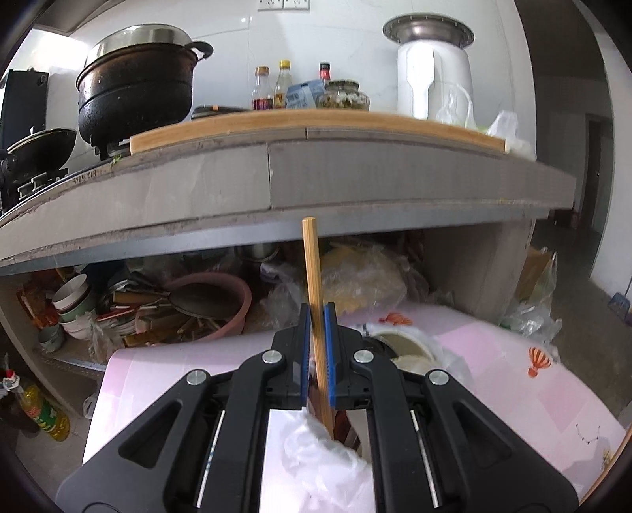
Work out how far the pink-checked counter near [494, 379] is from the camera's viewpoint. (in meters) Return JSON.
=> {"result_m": 0.25}
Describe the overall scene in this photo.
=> This is a kitchen with a curved counter that holds a stove, cookware and several bottles and jars. Under the counter is a cluttered shelf of bowls, pans and plastic bags. In front of it is a pink-and-white patterned surface, with a black gripper reaching in from the bottom.
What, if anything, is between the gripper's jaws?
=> A thin, light-coloured wooden stick is held upright between the jaws.
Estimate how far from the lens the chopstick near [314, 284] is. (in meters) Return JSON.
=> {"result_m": 0.12}
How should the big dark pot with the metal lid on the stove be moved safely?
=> Check that it isn't hot, then lift it level with a firm grip on both sides so the lid doesn't slide off.
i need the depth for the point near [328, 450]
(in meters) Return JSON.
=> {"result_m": 0.09}
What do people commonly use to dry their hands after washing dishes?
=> A towel
